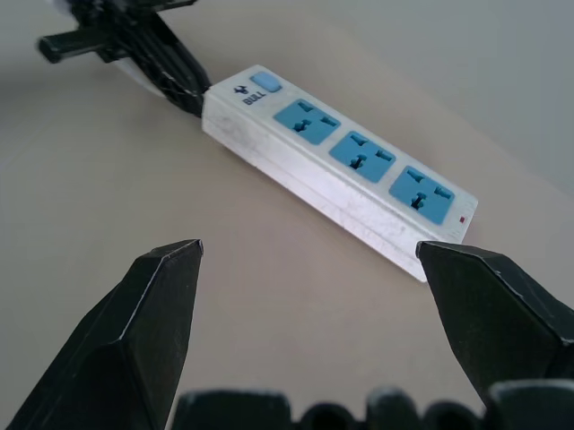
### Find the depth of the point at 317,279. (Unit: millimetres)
That's 220 mm.

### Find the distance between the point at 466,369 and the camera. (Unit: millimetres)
Approximately 81 mm.

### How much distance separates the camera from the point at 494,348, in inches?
Close to 2.8 in.

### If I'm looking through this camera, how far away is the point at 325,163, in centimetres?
Estimated at 22.5 cm.

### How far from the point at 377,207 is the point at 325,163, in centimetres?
Around 4.2 cm, point to point.

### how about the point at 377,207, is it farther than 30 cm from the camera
No.

